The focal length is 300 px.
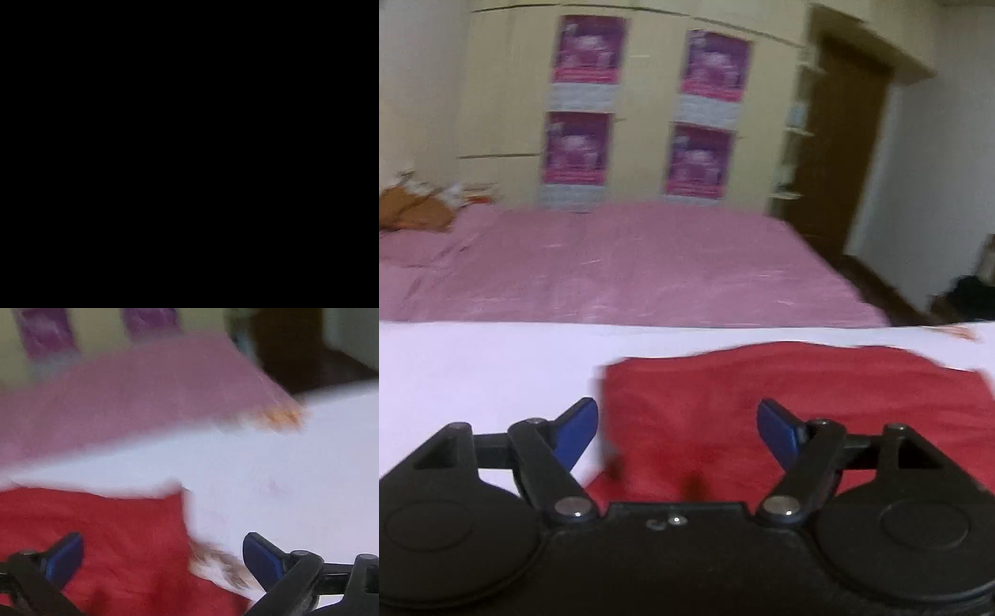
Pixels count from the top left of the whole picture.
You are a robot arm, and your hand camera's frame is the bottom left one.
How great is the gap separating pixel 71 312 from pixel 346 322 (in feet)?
7.988

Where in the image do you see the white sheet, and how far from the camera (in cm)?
[348, 476], 28.0 cm

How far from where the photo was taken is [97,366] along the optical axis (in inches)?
63.36

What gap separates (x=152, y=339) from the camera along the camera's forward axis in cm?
211.6

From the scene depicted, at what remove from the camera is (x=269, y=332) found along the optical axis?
104.01 inches

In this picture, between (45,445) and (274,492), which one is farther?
(45,445)

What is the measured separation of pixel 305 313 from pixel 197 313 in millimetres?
1269

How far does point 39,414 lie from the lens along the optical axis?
1203 mm

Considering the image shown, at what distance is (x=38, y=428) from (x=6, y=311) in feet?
4.612

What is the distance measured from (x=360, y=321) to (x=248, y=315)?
1.054 metres

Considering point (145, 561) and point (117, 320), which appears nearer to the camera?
point (145, 561)

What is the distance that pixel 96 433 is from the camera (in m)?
0.994

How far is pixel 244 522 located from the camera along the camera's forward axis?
257mm

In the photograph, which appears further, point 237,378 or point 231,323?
point 231,323

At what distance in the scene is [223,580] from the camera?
0.704 ft

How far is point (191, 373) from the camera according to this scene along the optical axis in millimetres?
1278

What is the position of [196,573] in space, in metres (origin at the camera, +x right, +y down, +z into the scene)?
(0.006, 0.085, 0.222)

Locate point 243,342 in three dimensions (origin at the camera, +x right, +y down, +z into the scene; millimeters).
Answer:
(516, -1115, 2650)
